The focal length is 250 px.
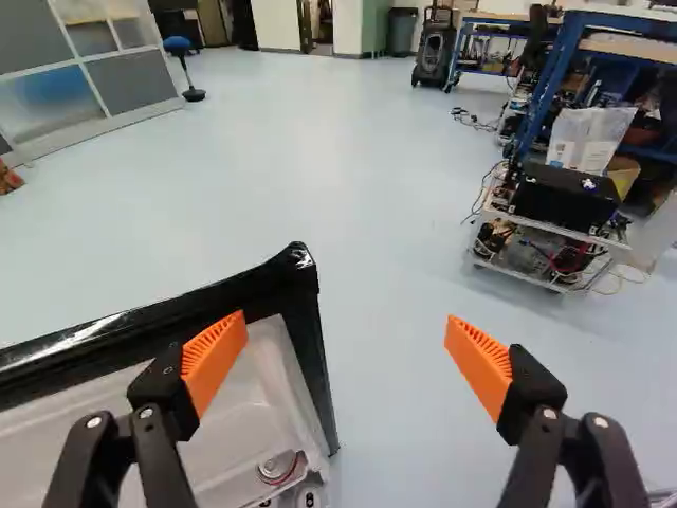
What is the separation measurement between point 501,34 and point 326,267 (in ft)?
12.92

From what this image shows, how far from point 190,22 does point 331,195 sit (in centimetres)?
803.6

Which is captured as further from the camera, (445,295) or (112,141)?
(112,141)

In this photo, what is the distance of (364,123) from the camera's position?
110.48 inches

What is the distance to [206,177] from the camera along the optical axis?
1.96 meters

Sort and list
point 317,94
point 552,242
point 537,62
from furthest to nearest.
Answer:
point 317,94
point 537,62
point 552,242

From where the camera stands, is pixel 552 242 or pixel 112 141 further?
pixel 112 141

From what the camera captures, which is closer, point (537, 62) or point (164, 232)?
point (164, 232)

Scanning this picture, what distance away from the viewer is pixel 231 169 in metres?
2.03

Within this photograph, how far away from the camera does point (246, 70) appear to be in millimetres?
4952

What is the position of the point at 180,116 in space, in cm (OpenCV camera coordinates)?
(-201.4, -178.0, 298.8)

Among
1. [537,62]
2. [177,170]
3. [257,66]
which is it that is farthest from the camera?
[257,66]

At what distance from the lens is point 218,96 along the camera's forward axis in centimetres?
358.6

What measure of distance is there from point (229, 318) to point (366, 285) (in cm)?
104.9

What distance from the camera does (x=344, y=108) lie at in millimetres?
3182

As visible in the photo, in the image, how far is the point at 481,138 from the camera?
8.352 feet

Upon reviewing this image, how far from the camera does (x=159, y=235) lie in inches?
57.65

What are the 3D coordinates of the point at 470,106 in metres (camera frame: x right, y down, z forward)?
(1.617, -2.106, 3.314)

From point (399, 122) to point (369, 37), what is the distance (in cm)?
421.6

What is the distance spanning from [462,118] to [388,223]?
7.708 feet

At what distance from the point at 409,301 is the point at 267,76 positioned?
521.6cm

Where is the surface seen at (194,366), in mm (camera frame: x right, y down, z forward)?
(-76, 50, 123)

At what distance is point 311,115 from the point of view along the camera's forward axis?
2.98 m
